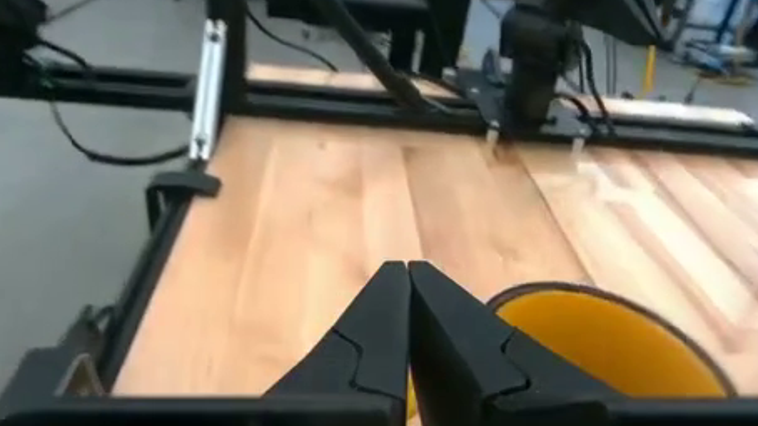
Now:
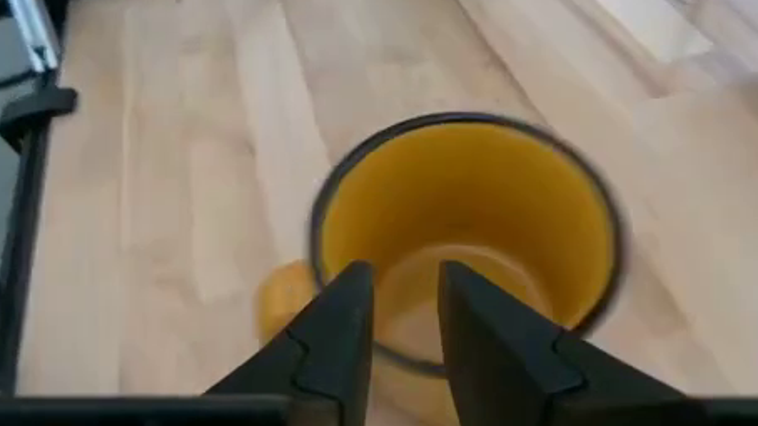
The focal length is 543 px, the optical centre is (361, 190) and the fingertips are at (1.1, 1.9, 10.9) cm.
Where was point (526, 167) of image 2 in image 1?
[633, 336]
